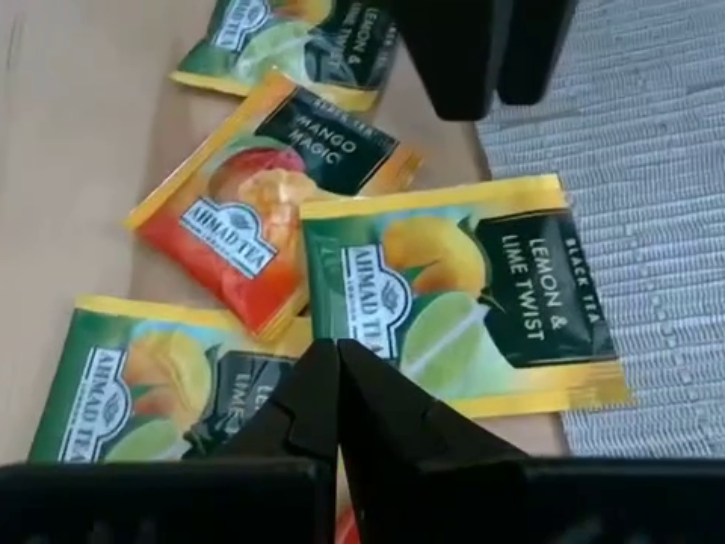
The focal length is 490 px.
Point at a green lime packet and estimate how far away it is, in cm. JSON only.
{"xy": [325, 40], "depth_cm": 17.6}
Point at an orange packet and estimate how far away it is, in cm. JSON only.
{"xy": [292, 153], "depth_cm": 16.1}
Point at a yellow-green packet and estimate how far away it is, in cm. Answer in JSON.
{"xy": [449, 277], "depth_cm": 13.5}
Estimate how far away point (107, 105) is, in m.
0.19
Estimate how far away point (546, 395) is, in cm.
12.2
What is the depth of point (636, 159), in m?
0.14
